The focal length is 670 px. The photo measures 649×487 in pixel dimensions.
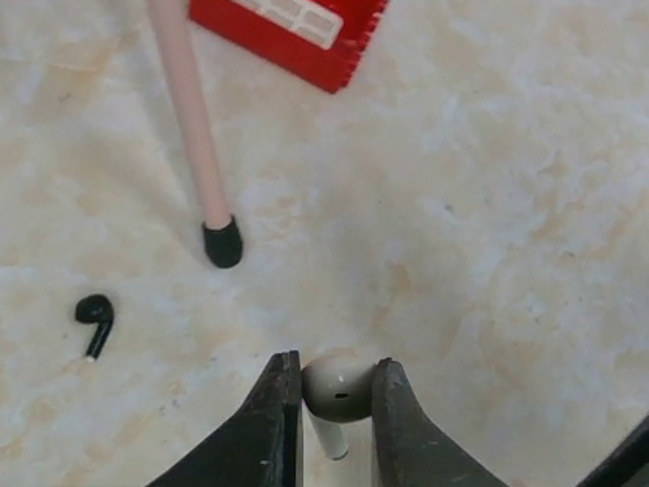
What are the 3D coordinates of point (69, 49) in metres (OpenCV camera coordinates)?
(-0.139, -0.106, 0.377)

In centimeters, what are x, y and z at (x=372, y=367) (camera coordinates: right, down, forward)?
(1.0, 2.5, 13.3)

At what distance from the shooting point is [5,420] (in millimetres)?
301

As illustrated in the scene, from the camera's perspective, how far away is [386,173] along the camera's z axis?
1.312ft

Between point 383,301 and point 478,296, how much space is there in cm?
5.9

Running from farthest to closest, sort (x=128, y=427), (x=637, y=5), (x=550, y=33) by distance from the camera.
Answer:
(x=637, y=5), (x=550, y=33), (x=128, y=427)

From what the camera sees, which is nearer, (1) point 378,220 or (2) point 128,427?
(2) point 128,427

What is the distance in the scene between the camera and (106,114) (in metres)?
0.37

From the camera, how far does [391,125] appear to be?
0.41m

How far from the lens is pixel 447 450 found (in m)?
0.09

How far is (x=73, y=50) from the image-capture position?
377 mm

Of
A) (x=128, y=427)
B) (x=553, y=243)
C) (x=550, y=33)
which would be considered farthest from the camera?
(x=550, y=33)

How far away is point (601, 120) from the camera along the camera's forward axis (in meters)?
0.46

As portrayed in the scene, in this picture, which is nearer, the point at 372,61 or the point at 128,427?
the point at 128,427

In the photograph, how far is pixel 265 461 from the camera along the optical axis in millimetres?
86

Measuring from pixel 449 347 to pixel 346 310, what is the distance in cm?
6.2

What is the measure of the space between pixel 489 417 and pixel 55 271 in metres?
0.24

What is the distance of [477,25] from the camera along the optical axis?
1.513 ft

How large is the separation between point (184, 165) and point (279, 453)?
0.30 meters

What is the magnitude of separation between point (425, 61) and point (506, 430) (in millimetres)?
235

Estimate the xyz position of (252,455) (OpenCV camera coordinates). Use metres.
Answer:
(-0.010, 0.029, 0.089)

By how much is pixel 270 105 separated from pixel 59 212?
5.19 inches
